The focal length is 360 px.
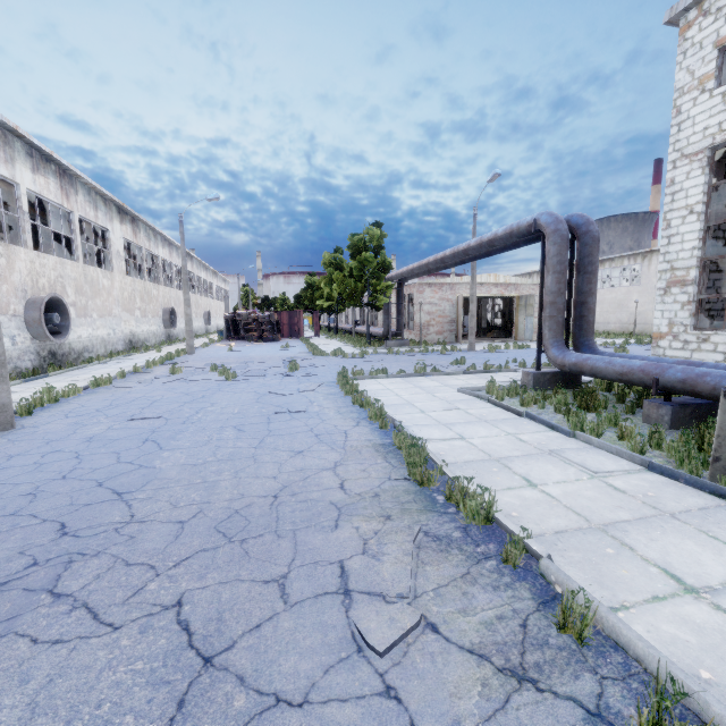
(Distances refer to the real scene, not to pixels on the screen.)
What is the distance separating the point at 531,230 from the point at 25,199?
20183mm

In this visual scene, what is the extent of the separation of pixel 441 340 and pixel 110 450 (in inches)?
1041

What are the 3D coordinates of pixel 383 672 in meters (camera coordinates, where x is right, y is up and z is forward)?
(0.14, -2.06, 2.41)

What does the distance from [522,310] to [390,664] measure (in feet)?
104

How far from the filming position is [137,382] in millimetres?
13594

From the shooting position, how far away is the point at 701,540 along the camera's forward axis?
12.3 feet

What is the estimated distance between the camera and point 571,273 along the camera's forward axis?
11.2m

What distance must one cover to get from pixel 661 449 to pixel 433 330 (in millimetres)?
24242

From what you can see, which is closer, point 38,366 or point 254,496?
point 254,496

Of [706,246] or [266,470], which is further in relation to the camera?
[706,246]

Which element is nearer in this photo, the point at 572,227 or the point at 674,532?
the point at 674,532

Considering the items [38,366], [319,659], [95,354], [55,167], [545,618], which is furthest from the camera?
[95,354]

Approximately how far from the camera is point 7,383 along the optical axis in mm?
7836

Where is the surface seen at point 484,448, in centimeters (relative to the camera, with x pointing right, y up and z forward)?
(216, -152, 643)

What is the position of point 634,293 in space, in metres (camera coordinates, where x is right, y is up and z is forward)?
(26.03, 6.68, 34.78)

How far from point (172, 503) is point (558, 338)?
400 inches

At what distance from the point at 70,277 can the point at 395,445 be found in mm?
20629

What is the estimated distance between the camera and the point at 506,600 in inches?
118

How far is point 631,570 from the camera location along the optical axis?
3.34 meters

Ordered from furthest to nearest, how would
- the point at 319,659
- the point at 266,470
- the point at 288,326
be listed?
1. the point at 288,326
2. the point at 266,470
3. the point at 319,659

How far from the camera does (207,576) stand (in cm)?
333

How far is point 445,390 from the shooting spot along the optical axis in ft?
37.4

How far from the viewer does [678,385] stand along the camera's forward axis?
23.1ft
